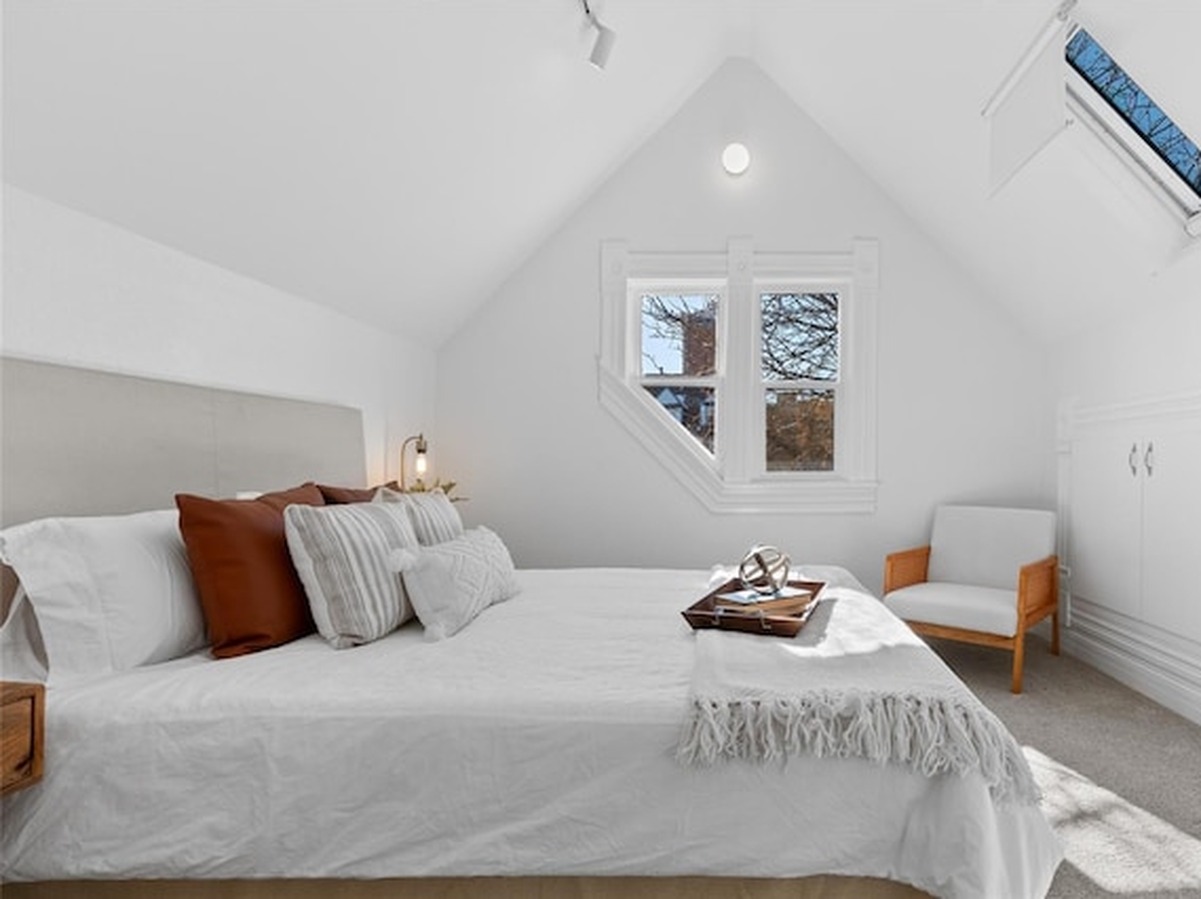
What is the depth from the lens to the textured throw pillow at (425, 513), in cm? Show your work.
Edge pixels: (382, 487), (440, 543)
Real size across the view ≈ 28.9 cm
Size in the image = √((440 - 382)² + (543 - 487)²) = 81 px
Focal length ≈ 690 px
Depth = focal length × real size / size in the image = 690 × 28.9 / 81 = 246.2 cm
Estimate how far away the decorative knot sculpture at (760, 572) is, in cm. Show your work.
Edge pixels: (738, 569), (790, 569)
Real size across the view ≈ 17.4 cm
Size in the image = 790 - 738 = 52 px
Depth = focal length × real size / size in the image = 690 × 17.4 / 52 = 230.9 cm
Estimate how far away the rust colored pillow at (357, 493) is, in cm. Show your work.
Edge pixels: (320, 493), (400, 490)
Real size across the view ≈ 27.5 cm
Size in the image = √((400 - 320)² + (493 - 490)²) = 80 px
Depth = focal length × real size / size in the image = 690 × 27.5 / 80 = 237.2 cm
